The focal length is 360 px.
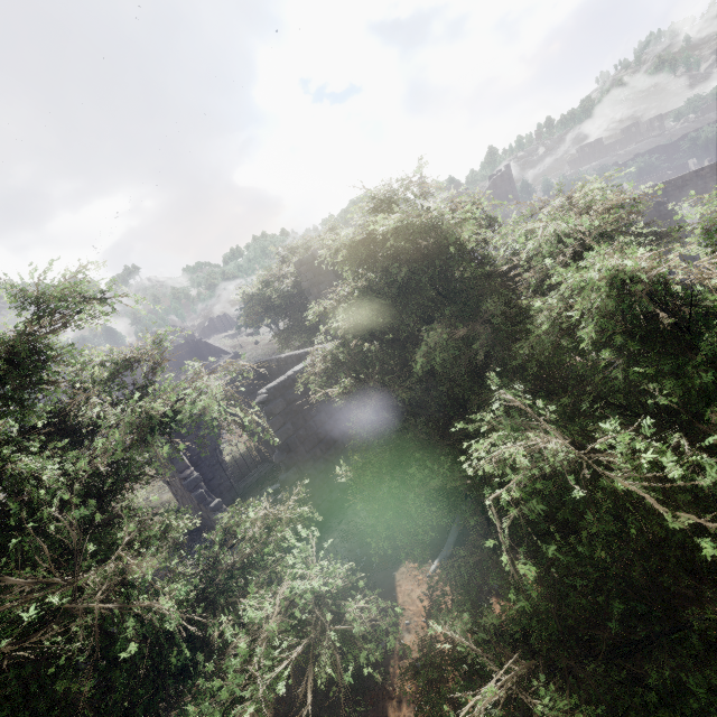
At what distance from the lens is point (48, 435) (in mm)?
5738

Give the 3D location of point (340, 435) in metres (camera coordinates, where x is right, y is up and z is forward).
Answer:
(-0.64, -2.67, 12.48)

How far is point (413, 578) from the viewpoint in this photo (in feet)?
28.4

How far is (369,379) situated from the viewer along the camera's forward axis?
637 centimetres

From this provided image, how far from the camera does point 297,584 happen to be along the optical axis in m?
3.41

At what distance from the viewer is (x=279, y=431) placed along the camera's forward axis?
10.6 metres

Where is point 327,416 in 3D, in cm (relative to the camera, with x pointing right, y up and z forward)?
(-105, -196, 1218)

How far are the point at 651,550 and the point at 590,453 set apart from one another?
67.2 inches

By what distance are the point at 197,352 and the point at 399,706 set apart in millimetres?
54094

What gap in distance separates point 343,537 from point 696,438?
9.72 metres

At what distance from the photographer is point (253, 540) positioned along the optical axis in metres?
5.31

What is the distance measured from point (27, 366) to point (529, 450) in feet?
17.3

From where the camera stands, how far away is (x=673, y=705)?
200 centimetres

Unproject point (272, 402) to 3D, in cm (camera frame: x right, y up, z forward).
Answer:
(-255, -132, 1067)

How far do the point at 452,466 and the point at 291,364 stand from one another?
35.3ft

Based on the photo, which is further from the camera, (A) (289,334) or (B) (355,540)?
(A) (289,334)

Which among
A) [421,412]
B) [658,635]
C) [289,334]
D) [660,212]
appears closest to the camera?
[658,635]

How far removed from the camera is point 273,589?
3797mm

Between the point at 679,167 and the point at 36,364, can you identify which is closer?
the point at 36,364

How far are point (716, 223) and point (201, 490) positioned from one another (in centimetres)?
1376

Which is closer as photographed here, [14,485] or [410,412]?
[14,485]

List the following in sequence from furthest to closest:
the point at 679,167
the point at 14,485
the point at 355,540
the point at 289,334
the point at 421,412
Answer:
the point at 679,167
the point at 289,334
the point at 355,540
the point at 421,412
the point at 14,485

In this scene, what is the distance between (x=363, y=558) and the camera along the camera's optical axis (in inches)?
377
